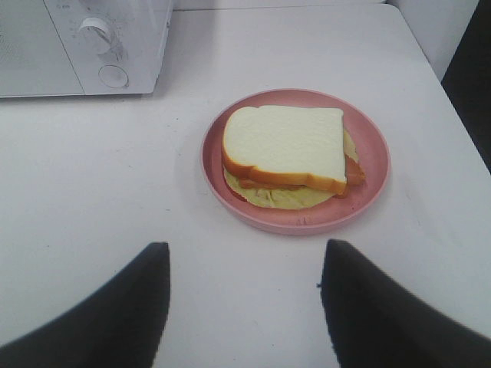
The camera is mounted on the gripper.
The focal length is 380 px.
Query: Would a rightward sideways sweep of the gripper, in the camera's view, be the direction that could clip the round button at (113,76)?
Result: no
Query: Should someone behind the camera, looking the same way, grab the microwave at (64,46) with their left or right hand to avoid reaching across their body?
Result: left
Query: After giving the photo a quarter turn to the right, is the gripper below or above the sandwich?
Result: above
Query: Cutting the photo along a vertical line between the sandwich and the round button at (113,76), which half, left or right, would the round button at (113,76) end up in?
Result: left
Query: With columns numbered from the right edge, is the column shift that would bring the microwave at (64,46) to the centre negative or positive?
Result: negative
